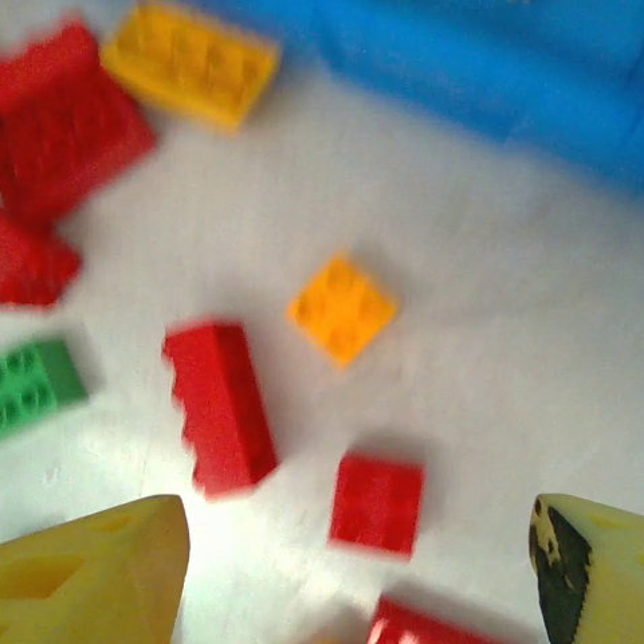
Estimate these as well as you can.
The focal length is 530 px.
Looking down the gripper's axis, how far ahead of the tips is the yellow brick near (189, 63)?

roughly 159 mm

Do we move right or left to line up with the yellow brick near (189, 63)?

left

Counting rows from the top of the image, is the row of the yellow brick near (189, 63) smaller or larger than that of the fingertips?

smaller

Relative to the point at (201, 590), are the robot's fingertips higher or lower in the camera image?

higher

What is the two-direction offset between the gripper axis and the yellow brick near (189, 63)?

64 mm to the left, 73 mm up

